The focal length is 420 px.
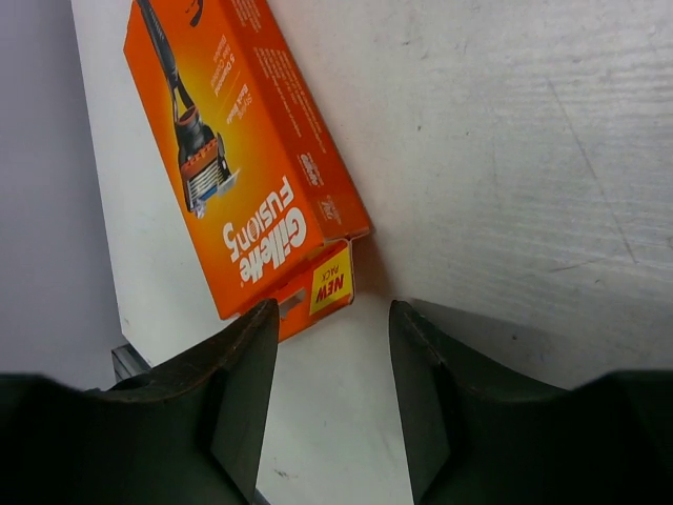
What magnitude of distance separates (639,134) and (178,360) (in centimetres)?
11.3

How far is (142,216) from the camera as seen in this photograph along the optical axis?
0.36 meters

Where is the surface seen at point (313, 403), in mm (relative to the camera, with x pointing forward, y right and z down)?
(210, -10, 77)

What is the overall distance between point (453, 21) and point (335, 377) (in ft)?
0.49

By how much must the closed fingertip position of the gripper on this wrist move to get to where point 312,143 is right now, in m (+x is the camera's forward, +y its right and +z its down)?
(0.007, -0.005, -0.059)

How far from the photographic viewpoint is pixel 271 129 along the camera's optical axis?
0.495 feet

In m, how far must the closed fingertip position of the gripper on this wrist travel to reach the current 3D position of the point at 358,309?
0.03

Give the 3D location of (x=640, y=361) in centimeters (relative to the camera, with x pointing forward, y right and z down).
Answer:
(9.9, 7.4, 2.7)

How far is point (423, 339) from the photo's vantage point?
0.10 meters

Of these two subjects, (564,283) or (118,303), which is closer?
(564,283)

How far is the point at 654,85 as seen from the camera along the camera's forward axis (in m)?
0.09

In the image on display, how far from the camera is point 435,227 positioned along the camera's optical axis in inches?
5.31

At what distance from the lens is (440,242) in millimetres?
135

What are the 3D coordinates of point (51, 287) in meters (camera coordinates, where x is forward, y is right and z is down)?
(0.465, -0.321, 0.042)

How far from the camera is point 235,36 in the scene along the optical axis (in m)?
0.16

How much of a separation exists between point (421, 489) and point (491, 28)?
0.12m

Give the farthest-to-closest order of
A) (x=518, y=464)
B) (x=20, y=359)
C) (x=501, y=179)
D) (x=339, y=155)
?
(x=20, y=359) → (x=339, y=155) → (x=501, y=179) → (x=518, y=464)

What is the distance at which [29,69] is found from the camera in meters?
0.41

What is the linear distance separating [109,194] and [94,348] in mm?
214

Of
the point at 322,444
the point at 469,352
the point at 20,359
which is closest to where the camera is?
the point at 469,352

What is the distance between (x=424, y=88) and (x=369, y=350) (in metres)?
0.10

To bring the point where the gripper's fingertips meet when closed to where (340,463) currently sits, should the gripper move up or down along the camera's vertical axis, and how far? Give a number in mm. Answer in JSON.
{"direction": "down", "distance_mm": 86}

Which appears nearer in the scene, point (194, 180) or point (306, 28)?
point (306, 28)

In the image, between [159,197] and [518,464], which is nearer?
[518,464]

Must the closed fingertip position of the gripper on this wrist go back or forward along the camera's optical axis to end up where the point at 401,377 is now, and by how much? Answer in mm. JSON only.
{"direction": "back", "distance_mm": 30}

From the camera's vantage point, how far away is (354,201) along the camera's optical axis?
6.09 inches

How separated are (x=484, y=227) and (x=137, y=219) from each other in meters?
0.33
